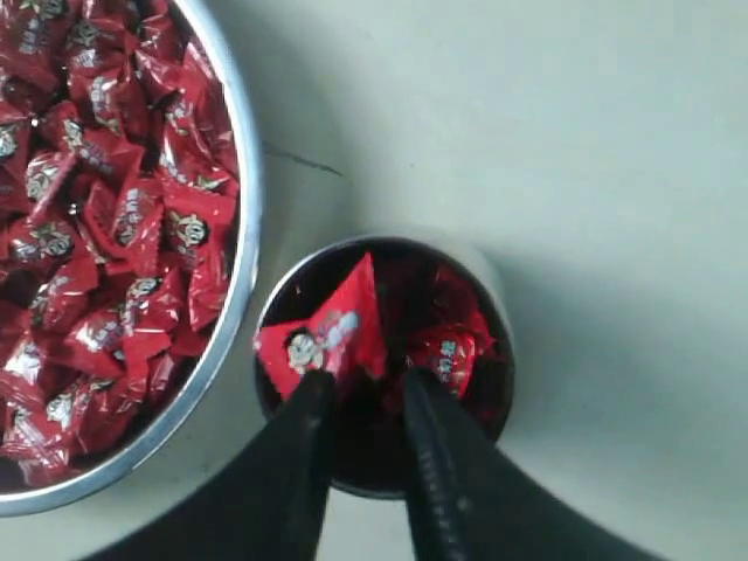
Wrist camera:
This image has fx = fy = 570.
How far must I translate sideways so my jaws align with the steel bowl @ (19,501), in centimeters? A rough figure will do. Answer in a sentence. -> Relative to the jaws, the side-to-side position of the steel bowl @ (19,501) is 13 cm to the left.
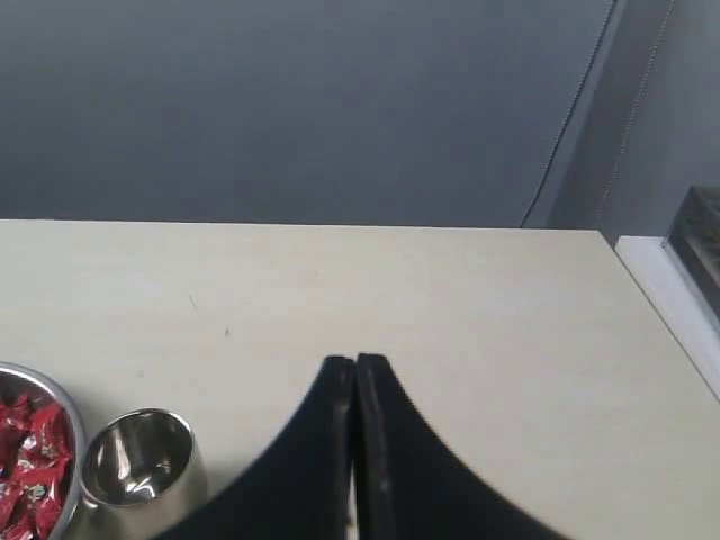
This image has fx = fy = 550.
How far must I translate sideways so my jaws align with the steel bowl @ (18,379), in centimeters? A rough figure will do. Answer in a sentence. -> Relative to the jaws, the side-to-side position of the steel bowl @ (18,379) is 26 cm to the left.
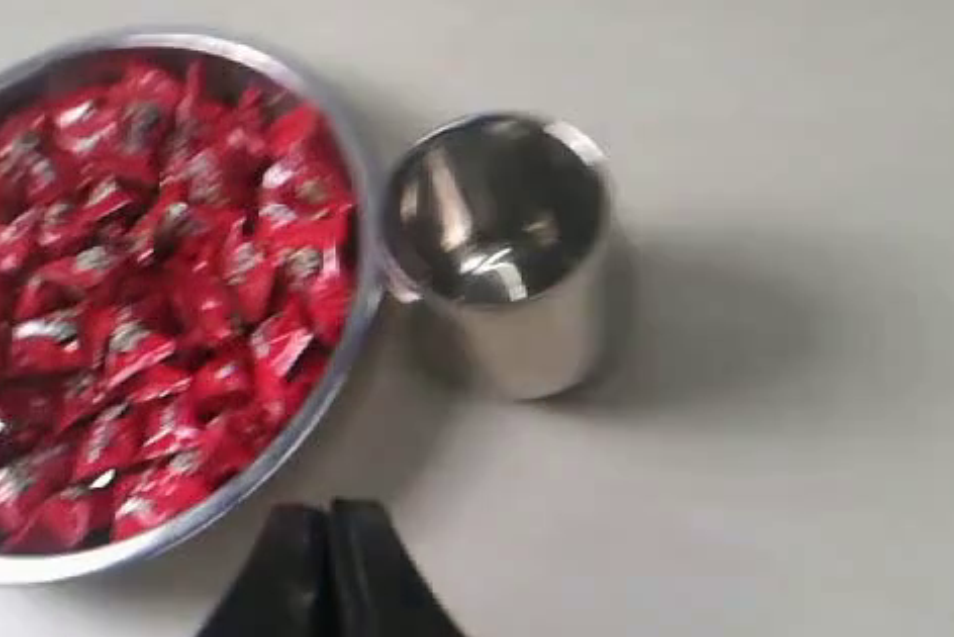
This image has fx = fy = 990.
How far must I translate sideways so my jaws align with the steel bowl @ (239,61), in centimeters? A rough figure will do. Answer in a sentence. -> Relative to the jaws, the side-to-side position of the steel bowl @ (239,61) is 3 cm to the left.
